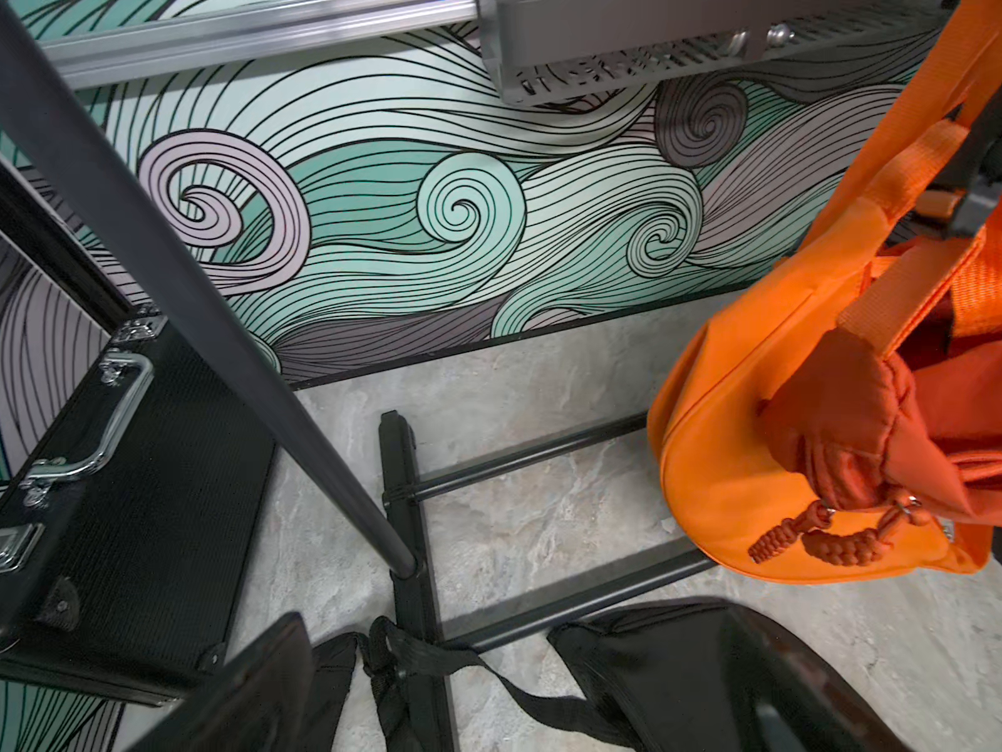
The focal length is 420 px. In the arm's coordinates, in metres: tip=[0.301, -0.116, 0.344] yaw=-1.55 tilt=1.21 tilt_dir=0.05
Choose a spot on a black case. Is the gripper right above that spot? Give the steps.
Black case: pixel (109, 612)
Spot straight below the gripper: (551, 745)
Gap right in the picture ≈ -0.303 m
Gap up in the picture ≈ 0.062 m
Picture right, in the arm's axes = (cos(yaw), sin(yaw)) = (cos(-1.55), sin(-1.55)) = (0.021, -1.000)
Picture up, in the arm's axes = (-sin(yaw), cos(yaw)) = (1.000, 0.021)
Move = gap right × picture right + gap up × picture up = -0.303 × (0.021, -1.000) + 0.062 × (1.000, 0.021) = (0.056, 0.304) m
New position = tip + move = (0.301, -0.116) + (0.056, 0.304) = (0.357, 0.188) m
Length of the move = √(0.056² + 0.304²) = 0.309 m
Lined up (within 0.02 m)? 0.309 ≥ 0.02, so no
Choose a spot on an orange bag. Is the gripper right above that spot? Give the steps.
Orange bag: pixel (931, 163)
Spot straight below the gripper: (551, 745)
Gap right in the picture ≈ 0.192 m
Gap up in the picture ≈ 0.170 m
Picture right, in the arm's axes = (cos(yaw), sin(yaw)) = (cos(-1.55), sin(-1.55)) = (0.021, -1.000)
Picture up, in the arm's axes = (-sin(yaw), cos(yaw)) = (1.000, 0.021)
Move = gap right × picture right + gap up × picture up = 0.192 × (0.021, -1.000) + 0.170 × (1.000, 0.021) = (0.174, -0.188) m
New position = tip + move = (0.301, -0.116) + (0.174, -0.188) = (0.475, -0.304) m
Length of the move = √(0.174² + (-0.188)²) = 0.256 m
Lined up (within 0.02 m)? 0.256 ≥ 0.02, so no
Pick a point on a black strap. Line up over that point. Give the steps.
Black strap: pixel (397, 656)
Spot straight below the gripper: (551, 745)
Gap right in the picture ≈ -0.131 m
Gap up in the picture ≈ 0.057 m
Picture right, in the arm's axes = (cos(yaw), sin(yaw)) = (cos(-1.55), sin(-1.55)) = (0.021, -1.000)
Picture up, in the arm's axes = (-sin(yaw), cos(yaw)) = (1.000, 0.021)
Move = gap right × picture right + gap up × picture up = -0.131 × (0.021, -1.000) + 0.057 × (1.000, 0.021) = (0.054, 0.132) m
New position = tip + move = (0.301, -0.116) + (0.054, 0.132) = (0.355, 0.016) m
Length of the move = √(0.054² + 0.132²) = 0.143 m
Already lined up (within 0.02 m)? 0.143 ≥ 0.02, so no
